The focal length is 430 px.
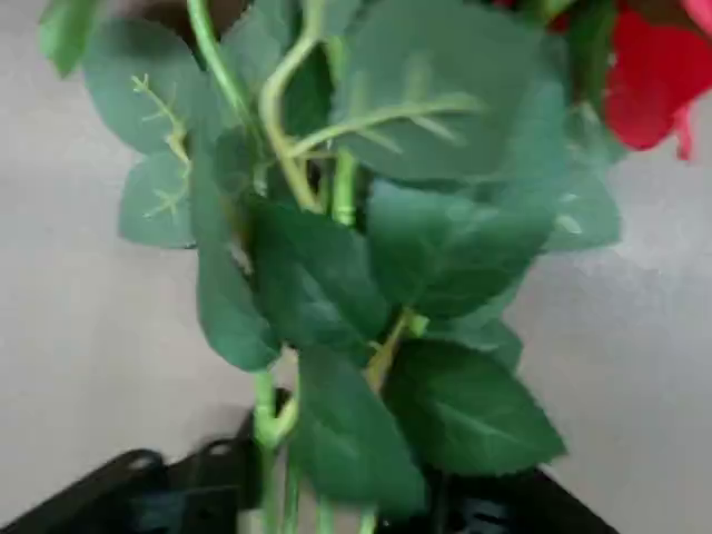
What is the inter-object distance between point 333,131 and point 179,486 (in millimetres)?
83

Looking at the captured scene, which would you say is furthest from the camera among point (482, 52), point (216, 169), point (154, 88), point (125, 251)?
point (125, 251)

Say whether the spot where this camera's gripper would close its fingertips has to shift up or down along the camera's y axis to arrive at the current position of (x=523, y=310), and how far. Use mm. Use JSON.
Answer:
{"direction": "up", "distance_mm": 37}

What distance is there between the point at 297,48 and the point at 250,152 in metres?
0.022

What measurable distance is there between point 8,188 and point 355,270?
0.145 m

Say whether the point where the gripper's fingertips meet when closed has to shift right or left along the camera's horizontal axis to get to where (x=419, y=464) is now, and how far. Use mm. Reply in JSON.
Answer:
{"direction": "right", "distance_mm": 20}

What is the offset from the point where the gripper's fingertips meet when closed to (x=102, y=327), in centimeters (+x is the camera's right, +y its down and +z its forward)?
(-8.5, -3.1, 0.0)

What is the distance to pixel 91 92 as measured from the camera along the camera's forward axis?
0.400 ft

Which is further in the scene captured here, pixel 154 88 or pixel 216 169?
pixel 154 88

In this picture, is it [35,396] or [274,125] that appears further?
[35,396]

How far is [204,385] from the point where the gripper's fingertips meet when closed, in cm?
4.9

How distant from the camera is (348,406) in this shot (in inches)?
2.98

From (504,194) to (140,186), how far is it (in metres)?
0.110

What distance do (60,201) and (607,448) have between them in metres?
0.219

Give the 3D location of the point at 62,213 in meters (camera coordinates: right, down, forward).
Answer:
(-0.105, -0.021, 0.153)

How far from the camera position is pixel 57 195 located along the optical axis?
15.2cm

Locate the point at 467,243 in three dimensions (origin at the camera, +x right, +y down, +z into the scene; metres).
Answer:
(0.020, -0.006, 0.080)

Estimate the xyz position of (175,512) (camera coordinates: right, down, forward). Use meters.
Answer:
(-0.035, 0.046, 0.082)

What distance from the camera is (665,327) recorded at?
156 millimetres

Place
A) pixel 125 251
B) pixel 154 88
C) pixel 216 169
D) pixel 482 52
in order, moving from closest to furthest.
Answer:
pixel 482 52 → pixel 216 169 → pixel 154 88 → pixel 125 251

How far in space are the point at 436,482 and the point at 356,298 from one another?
4.4 cm

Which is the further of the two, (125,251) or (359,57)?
(125,251)

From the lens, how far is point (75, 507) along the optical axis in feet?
0.286

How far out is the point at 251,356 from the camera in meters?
0.091

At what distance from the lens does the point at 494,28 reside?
0.067 metres

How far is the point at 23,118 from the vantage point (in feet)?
0.492

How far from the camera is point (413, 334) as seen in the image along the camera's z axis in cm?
10.1
